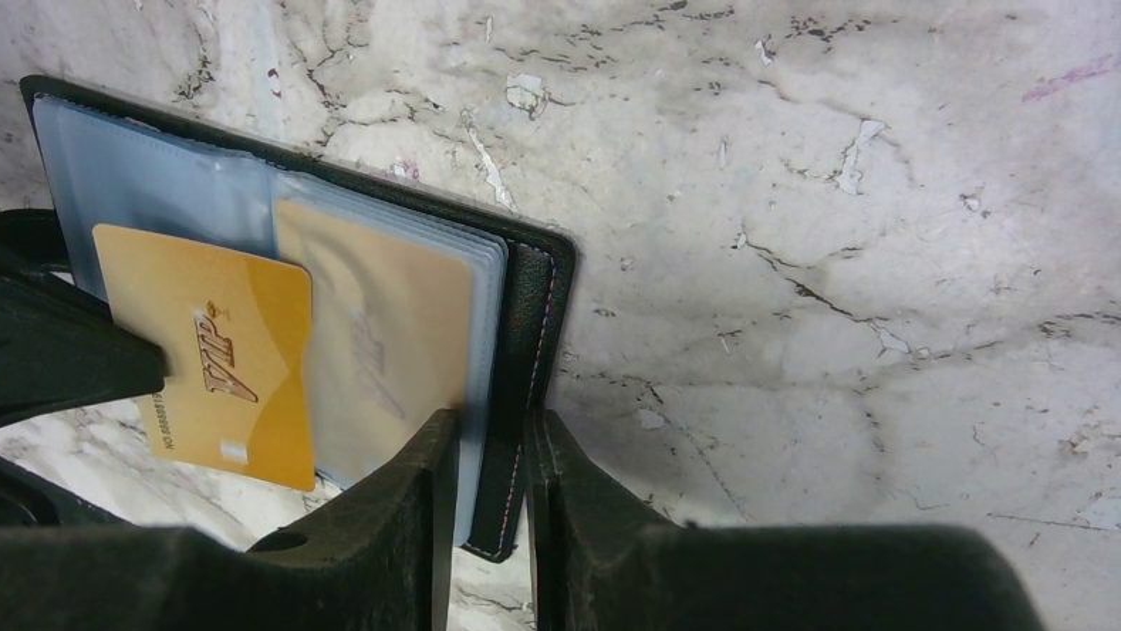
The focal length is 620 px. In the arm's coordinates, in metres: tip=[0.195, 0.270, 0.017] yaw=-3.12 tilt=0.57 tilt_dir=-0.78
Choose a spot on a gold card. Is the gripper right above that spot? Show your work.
Gold card: at (210, 299)
Where the gripper would land: (498, 417)
Error right in the picture ≈ -0.075 m
Error up in the picture ≈ 0.024 m
Picture right, in the arm's axes = (cos(yaw), sin(yaw)) = (cos(-3.12), sin(-3.12)) = (-1.000, -0.022)
Picture up, in the arm's axes = (-sin(yaw), cos(yaw)) = (0.022, -1.000)
Move = error right * picture right + error up * picture up = -0.075 * (-1.000, -0.022) + 0.024 * (0.022, -1.000) = (0.076, -0.022) m
Target = tip + move = (0.195, 0.270) + (0.076, -0.022) = (0.271, 0.248) m
Distance to move = sqrt(0.076^2 + (-0.022)^2) = 0.079 m
Lined up (within 0.02 m)? 0.079 >= 0.02, so no
